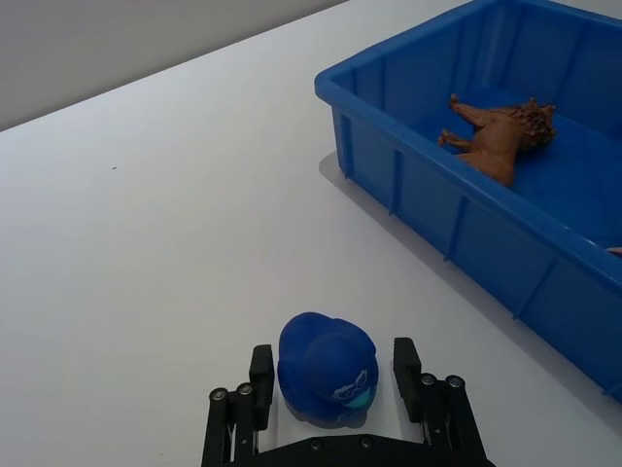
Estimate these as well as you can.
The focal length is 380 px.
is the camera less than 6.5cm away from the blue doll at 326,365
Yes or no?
No

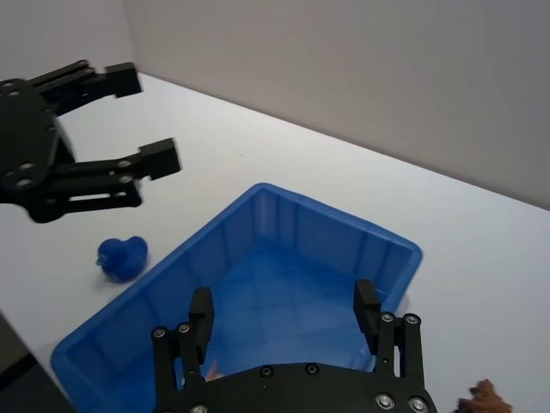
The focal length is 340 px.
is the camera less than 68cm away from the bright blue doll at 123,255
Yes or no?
Yes

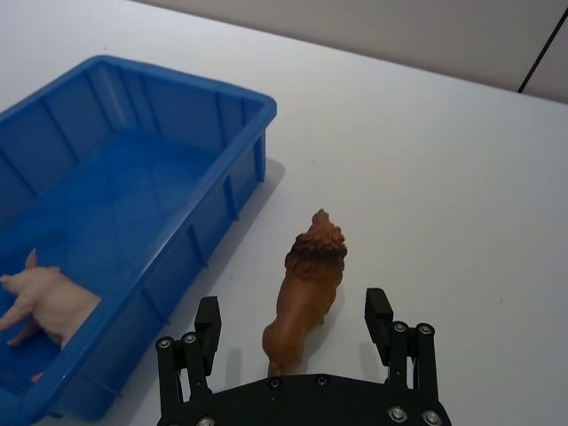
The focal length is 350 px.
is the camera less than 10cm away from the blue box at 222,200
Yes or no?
No

